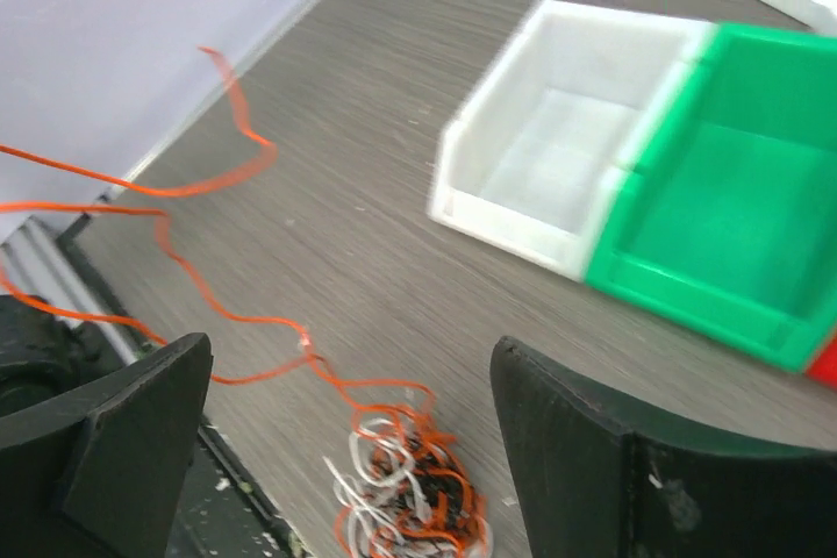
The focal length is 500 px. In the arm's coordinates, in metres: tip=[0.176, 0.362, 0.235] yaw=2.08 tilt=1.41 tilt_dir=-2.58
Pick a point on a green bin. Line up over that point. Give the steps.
Green bin: at (753, 221)
Going straight down, the gripper lands at: (454, 464)
Gap right in the image ~ 0.213 m
Gap up in the image ~ 0.145 m
Image right, in the arm's axes = (cos(yaw), sin(yaw)) = (cos(2.08), sin(2.08)) = (-0.487, 0.873)
Image up, in the arm's axes = (-sin(yaw), cos(yaw)) = (-0.873, -0.487)
Move = gap right * image right + gap up * image up = 0.213 * (-0.487, 0.873) + 0.145 * (-0.873, -0.487) = (-0.230, 0.115) m
Goal = tip + move = (0.176, 0.362) + (-0.230, 0.115) = (-0.054, 0.477) m
Distance to move = sqrt((-0.230)**2 + 0.115**2) = 0.257 m
Lined up already (within 0.02 m)? 0.257 >= 0.02, so no
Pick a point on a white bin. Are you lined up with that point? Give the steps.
White bin: at (556, 151)
Going straight down, the gripper lands at: (454, 464)
Gap right in the image ~ 0.105 m
Gap up in the image ~ 0.239 m
Image right, in the arm's axes = (cos(yaw), sin(yaw)) = (cos(2.08), sin(2.08)) = (-0.487, 0.873)
Image up, in the arm's axes = (-sin(yaw), cos(yaw)) = (-0.873, -0.487)
Move = gap right * image right + gap up * image up = 0.105 * (-0.487, 0.873) + 0.239 * (-0.873, -0.487) = (-0.260, -0.025) m
Goal = tip + move = (0.176, 0.362) + (-0.260, -0.025) = (-0.084, 0.337) m
Distance to move = sqrt((-0.260)**2 + (-0.025)**2) = 0.261 m
Lined up (within 0.02 m)? 0.261 >= 0.02, so no
